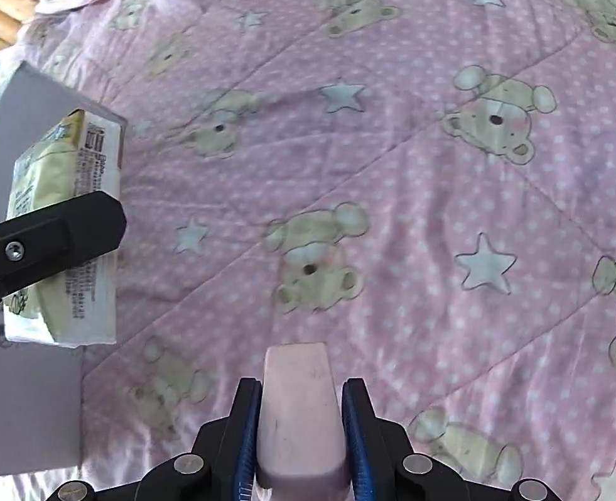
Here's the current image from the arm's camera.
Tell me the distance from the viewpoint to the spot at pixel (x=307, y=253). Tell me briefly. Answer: 206 mm.
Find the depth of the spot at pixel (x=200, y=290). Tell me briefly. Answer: 229 mm.
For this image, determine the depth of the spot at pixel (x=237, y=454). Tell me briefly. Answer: Somewhere near 78 mm.
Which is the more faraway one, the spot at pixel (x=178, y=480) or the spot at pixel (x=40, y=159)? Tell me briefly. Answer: I'd go with the spot at pixel (x=40, y=159).
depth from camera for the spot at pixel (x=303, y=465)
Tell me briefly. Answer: Around 84 mm.
